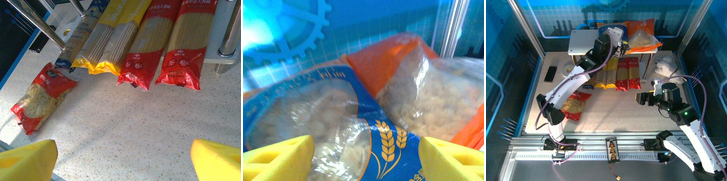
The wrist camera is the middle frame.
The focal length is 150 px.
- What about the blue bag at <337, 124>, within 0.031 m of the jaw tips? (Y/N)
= N.
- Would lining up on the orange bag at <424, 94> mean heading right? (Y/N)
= Y.
